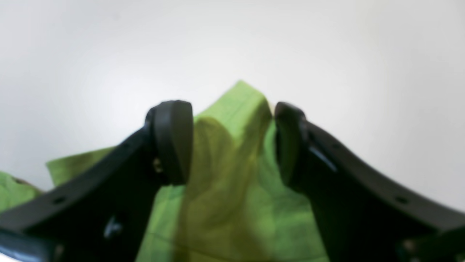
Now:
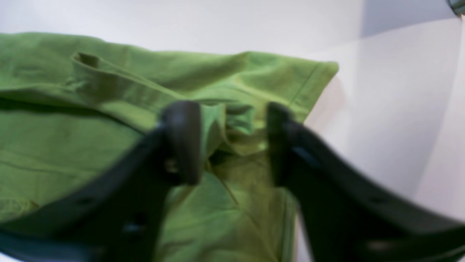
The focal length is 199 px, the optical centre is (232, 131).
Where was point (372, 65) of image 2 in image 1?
out of view
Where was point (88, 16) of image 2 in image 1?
out of view
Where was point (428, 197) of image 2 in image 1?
out of view
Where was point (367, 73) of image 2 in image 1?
out of view
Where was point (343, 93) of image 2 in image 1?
out of view
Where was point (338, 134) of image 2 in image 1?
out of view
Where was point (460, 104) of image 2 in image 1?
out of view
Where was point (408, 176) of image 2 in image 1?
out of view
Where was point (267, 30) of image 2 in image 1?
out of view
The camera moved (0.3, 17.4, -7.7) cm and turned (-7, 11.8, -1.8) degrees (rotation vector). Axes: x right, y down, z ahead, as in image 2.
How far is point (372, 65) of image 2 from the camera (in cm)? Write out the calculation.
Same point in image 1: out of view, so can't triangulate
Depth ≈ 20.3 cm
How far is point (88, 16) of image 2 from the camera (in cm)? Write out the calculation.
Same point in image 1: out of view, so can't triangulate
Depth ≈ 17.8 cm
